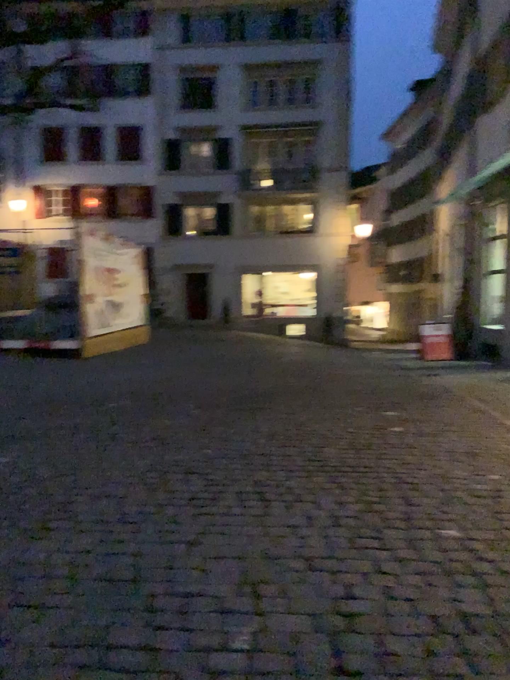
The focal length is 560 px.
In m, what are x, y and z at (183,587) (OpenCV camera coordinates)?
(-0.31, 1.13, 2.51)

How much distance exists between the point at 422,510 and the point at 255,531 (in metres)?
1.07

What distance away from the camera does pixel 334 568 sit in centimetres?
269

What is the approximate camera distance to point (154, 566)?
2.69 m

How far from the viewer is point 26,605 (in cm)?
233

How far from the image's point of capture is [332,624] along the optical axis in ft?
7.34

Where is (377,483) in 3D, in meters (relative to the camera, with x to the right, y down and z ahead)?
(0.86, 1.05, 3.91)

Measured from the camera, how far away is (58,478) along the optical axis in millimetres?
3873

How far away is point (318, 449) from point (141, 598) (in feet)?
8.52

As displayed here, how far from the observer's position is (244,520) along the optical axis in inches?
128

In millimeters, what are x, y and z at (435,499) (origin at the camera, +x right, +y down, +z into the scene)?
(1168, 1072, 3621)

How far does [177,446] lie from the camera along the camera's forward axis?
4.77 m

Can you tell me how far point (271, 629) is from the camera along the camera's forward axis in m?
2.20

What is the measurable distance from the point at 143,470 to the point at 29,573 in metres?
1.56

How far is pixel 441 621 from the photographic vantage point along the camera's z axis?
2270 mm
